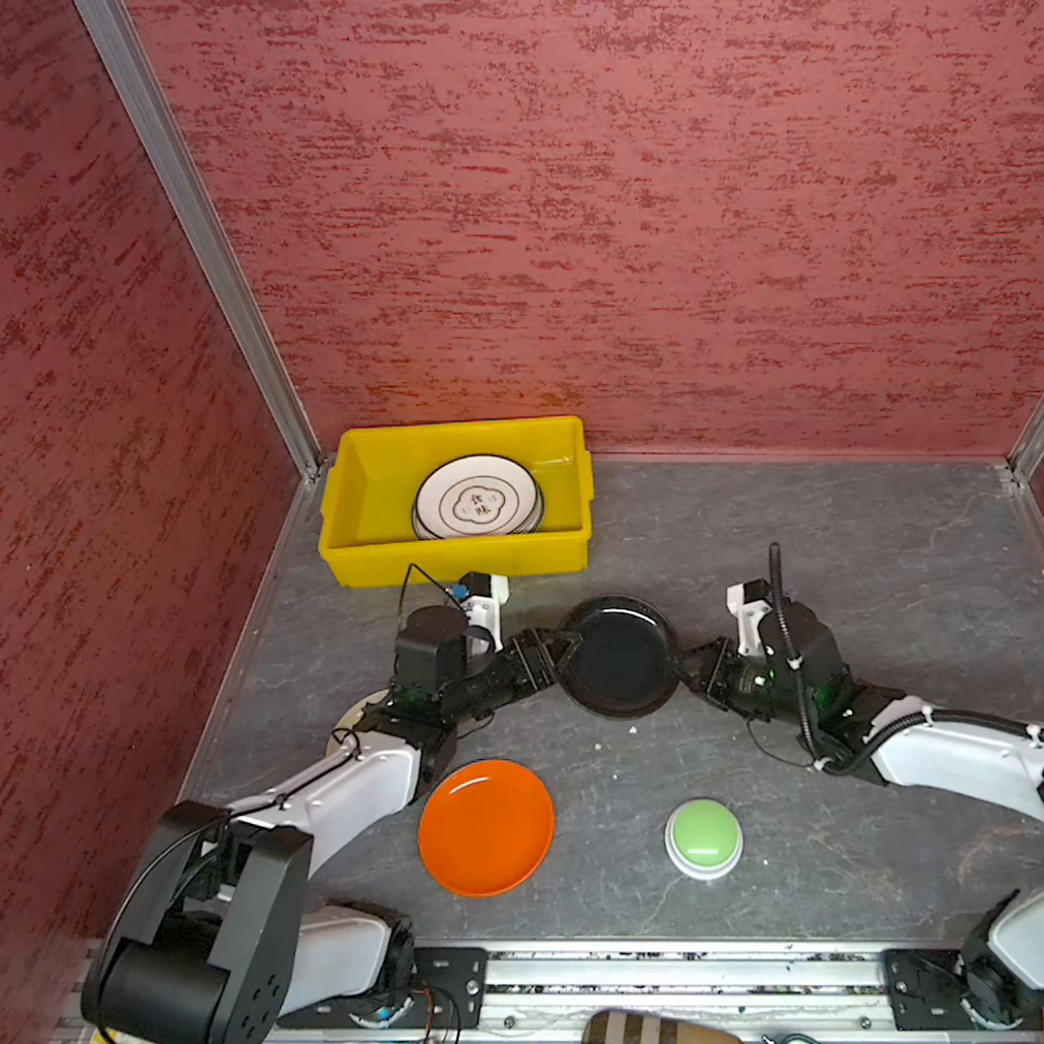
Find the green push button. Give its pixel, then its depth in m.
(703, 839), 0.833 m
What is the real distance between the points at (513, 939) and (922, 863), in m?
0.459
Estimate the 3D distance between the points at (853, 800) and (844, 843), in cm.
5.1
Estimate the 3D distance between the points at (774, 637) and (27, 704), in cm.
69.3
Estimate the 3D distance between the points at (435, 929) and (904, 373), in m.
0.984
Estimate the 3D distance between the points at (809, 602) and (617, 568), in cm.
28.4
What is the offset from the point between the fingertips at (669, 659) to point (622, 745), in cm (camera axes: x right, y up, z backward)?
-5.6, -11.6, -5.7
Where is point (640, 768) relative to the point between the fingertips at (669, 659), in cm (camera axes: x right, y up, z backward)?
-3.4, -13.9, -3.3
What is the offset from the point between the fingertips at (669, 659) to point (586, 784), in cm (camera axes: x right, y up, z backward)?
-9.9, -15.4, -2.2
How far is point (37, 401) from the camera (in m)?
0.705
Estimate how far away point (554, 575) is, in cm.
110.2
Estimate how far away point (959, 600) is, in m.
1.082
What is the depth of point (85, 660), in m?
0.764
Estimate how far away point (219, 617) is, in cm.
102.0
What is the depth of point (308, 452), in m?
1.248
